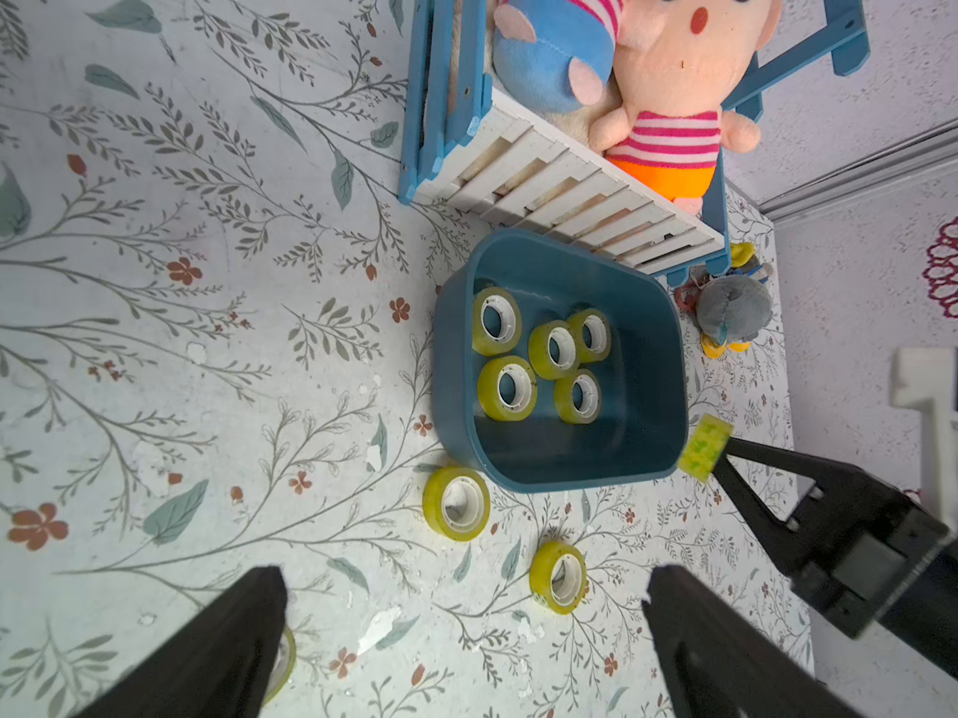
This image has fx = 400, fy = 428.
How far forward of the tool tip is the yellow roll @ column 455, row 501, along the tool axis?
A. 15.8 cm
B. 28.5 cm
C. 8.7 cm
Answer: A. 15.8 cm
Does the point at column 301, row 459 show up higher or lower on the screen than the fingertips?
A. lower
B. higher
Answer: B. higher
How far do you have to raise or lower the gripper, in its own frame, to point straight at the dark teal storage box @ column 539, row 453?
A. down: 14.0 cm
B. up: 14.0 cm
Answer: A. down: 14.0 cm
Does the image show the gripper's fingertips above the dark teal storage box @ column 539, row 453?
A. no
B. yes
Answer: A. no
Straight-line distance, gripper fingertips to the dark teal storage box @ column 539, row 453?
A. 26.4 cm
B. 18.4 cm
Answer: A. 26.4 cm
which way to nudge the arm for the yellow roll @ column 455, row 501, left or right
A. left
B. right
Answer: A. left
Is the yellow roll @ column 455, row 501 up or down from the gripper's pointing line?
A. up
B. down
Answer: B. down
